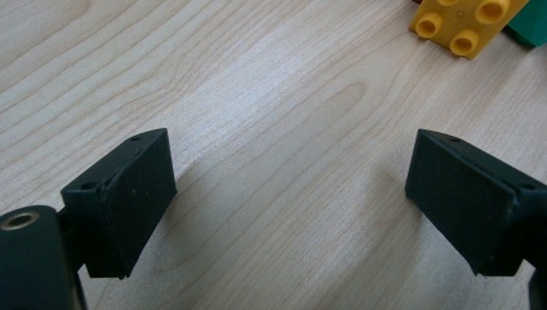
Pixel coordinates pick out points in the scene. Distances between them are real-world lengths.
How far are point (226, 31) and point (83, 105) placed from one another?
68 mm

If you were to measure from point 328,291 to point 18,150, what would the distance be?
12.2 centimetres

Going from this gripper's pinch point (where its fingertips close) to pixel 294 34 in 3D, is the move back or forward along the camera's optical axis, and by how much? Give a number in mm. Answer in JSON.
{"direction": "forward", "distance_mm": 21}

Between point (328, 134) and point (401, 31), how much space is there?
0.220ft

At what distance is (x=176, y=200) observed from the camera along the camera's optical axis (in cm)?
9.7

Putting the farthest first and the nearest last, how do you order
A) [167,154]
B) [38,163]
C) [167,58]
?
[167,58] → [38,163] → [167,154]

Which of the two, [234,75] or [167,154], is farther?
[234,75]

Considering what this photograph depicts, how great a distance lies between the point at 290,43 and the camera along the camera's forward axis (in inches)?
4.97

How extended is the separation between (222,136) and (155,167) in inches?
1.49

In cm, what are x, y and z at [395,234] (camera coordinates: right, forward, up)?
(4.1, 9.4, -2.7)

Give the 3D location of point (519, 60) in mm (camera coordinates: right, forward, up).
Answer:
(110, 125, 43)

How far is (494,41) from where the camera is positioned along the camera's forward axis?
0.422 feet

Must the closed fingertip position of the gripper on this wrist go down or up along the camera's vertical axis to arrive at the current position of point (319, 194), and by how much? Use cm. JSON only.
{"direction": "down", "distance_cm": 1.8}

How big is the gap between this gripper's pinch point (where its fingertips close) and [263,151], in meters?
0.009

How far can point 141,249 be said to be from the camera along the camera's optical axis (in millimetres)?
64

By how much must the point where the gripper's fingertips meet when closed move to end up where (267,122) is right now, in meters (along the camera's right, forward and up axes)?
(-0.007, 0.002, 0.008)

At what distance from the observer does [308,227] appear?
9.4cm

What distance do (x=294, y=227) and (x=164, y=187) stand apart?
4.4cm

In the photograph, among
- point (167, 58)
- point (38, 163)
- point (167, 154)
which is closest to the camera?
point (167, 154)

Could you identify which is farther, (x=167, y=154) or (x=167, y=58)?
(x=167, y=58)

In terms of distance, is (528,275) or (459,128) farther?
(459,128)

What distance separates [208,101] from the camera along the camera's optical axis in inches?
4.46

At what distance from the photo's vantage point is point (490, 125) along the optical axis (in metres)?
0.111

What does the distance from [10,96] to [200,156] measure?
3.29 inches

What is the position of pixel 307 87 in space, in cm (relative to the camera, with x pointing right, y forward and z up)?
(1.4, 11.7, 2.8)

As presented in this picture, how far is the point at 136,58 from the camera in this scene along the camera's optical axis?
121 millimetres

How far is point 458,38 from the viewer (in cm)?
11.7
